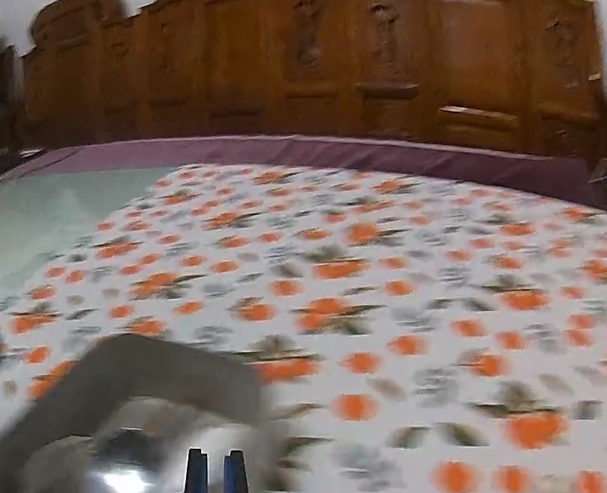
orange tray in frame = no
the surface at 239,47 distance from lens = 133 centimeters
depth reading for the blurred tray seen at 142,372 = 27 centimeters
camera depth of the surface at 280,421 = 26 centimeters
